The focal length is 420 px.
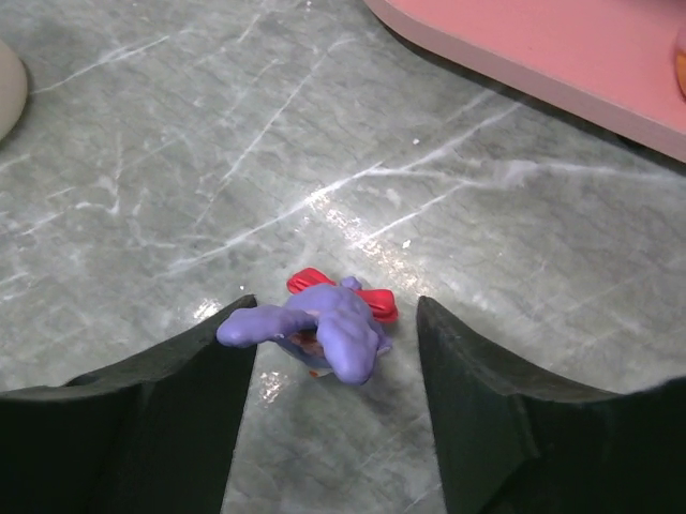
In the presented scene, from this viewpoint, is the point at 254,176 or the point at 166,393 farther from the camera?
the point at 254,176

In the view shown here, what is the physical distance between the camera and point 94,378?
7.8cm

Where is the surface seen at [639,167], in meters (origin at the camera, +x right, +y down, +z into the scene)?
(0.125, -0.038, 0.181)

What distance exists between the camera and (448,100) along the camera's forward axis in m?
0.201

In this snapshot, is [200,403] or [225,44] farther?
[225,44]

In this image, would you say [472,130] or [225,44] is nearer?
[472,130]

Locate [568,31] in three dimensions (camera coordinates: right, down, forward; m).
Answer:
(0.088, -0.091, 0.170)

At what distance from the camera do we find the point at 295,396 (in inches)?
7.00

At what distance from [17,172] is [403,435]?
0.239 m

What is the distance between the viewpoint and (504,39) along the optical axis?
0.173 metres

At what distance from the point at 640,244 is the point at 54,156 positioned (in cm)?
28.8

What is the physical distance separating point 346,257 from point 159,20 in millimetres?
178

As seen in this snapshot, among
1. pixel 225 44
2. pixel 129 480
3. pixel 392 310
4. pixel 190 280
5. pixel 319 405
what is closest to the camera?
pixel 129 480

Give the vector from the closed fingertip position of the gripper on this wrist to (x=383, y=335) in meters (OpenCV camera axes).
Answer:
(0.018, 0.013, 0.016)

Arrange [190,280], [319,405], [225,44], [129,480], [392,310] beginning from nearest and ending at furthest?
1. [129,480]
2. [392,310]
3. [319,405]
4. [190,280]
5. [225,44]

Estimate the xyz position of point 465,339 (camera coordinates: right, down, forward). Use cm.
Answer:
(2.7, 2.0, 10.0)

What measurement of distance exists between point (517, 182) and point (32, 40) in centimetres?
28.3

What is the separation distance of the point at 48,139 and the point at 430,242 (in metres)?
0.211

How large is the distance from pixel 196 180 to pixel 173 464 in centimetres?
15.5

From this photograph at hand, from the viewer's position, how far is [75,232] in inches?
8.30

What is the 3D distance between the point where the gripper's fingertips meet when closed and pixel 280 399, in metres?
0.057

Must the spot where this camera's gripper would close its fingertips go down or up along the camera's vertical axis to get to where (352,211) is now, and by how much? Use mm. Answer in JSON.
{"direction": "up", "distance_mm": 38}

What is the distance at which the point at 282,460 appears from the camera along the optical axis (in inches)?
6.78

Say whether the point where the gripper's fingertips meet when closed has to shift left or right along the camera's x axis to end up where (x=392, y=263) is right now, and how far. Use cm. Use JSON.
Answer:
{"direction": "right", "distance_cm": 2.4}

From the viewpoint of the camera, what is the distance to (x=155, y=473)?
7.4 cm

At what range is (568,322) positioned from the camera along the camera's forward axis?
17.0 cm

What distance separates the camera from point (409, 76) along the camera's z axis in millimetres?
207
